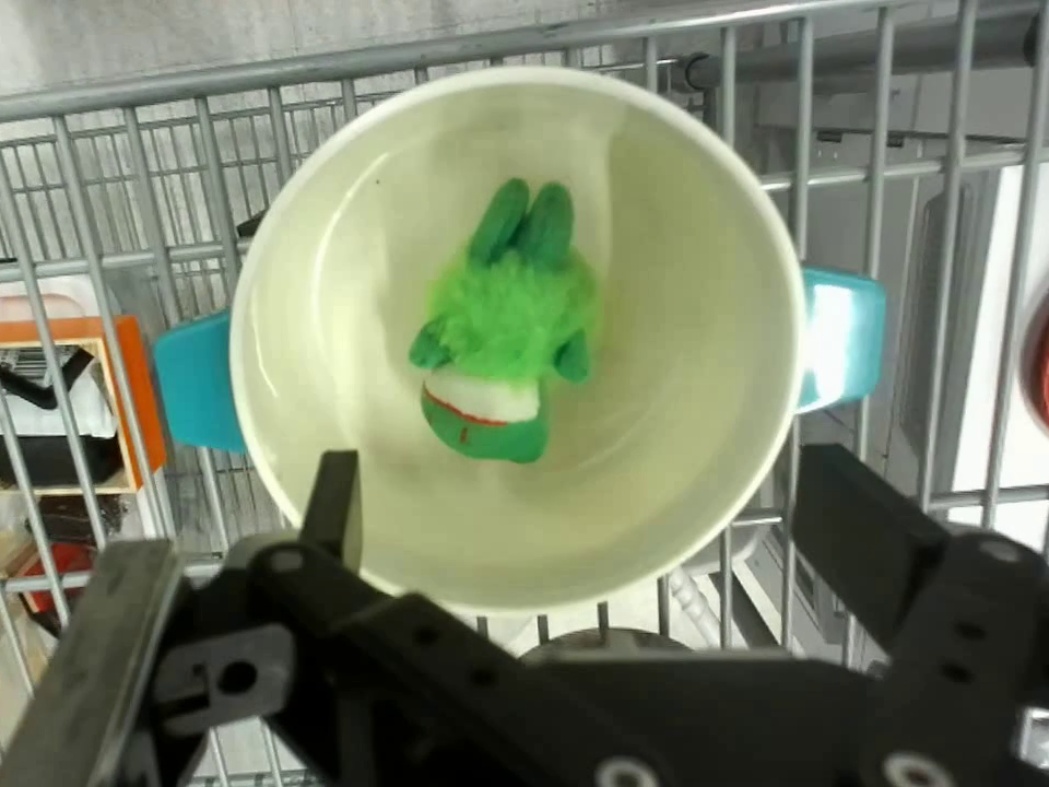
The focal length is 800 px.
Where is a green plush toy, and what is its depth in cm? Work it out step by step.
Location: (513, 304)
Edge pixels: (445, 443), (572, 227)
Apparent span = √((572 − 445)² + (443 − 227)²) = 251 px
Real span ≈ 6.5 cm
Distance = focal length × real span ÷ apparent span = 800 × 6.5 ÷ 251 = 20.7 cm
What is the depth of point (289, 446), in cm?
19.7
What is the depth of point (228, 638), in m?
0.109
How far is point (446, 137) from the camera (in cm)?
19.9
